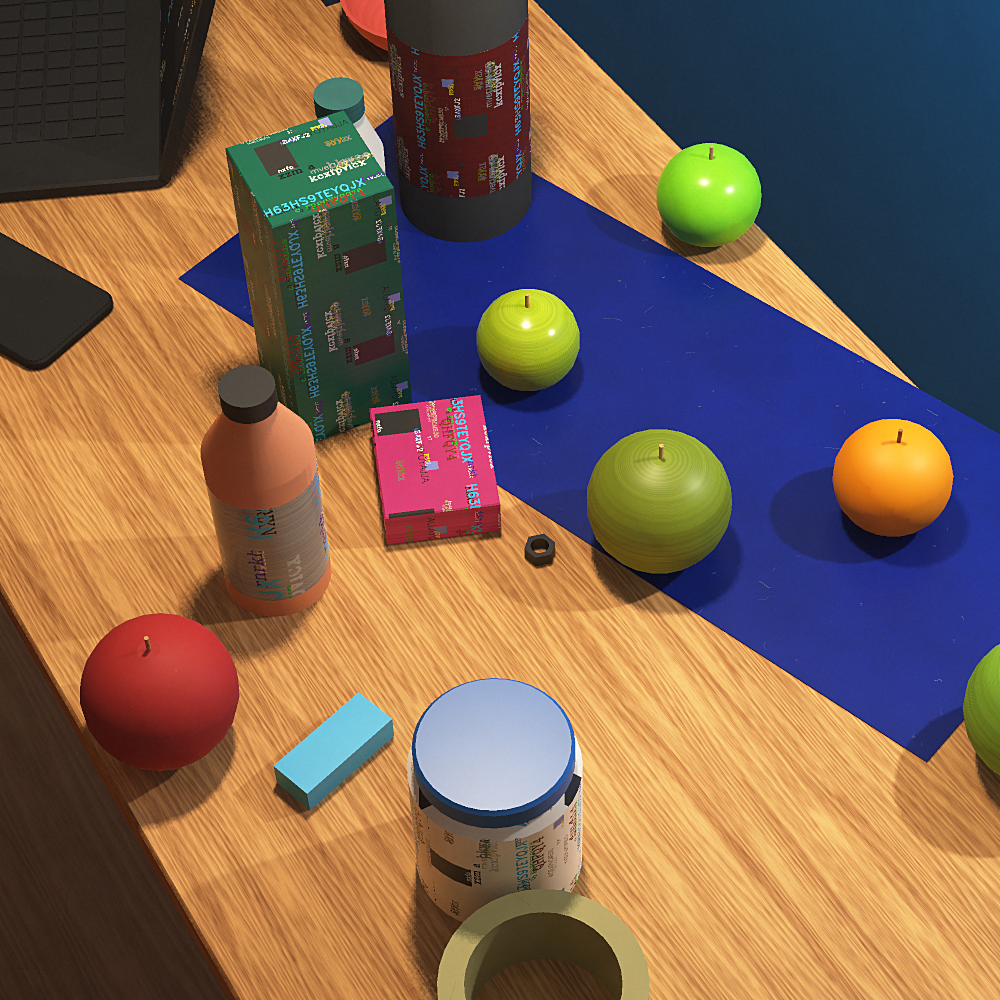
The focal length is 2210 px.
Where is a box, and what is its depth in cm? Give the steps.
Location: (435, 470)
Endpoints: (378, 476), (492, 462)
Apparent span = √((492 − 378)² + (476 − 462)²) = 115 px
Physical span ≈ 6.7 cm
Depth = focal length × physical span ÷ apparent span = 2210 × 6.7 ÷ 115 = 128.8 cm
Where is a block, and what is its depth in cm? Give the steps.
Location: (334, 751)
Endpoints: (288, 791), (380, 710)
Apparent span = √((380 − 288)² + (791 − 710)²) = 123 px
Physical span ≈ 6.7 cm
Depth = focal length × physical span ÷ apparent span = 2210 × 6.7 ÷ 123 = 120.4 cm
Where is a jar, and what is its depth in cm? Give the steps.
Location: (494, 795)
Endpoints: (485, 679), (508, 893)
Apparent span = √((508 − 485)² + (893 − 679)²) = 215 px
Physical span ≈ 10.6 cm
Depth = focal length × physical span ÷ apparent span = 2210 × 10.6 ÷ 215 = 109.0 cm
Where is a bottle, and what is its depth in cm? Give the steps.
Location: (265, 498)
Endpoints: (209, 498), (319, 482)
Apparent span = √((319 − 209)² + (498 − 482)²) = 111 px
Physical span ≈ 6.0 cm
Depth = focal length × physical span ÷ apparent span = 2210 × 6.0 ÷ 111 = 119.5 cm
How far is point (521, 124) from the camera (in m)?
1.400
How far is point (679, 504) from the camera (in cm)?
121.6
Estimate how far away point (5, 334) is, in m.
1.396
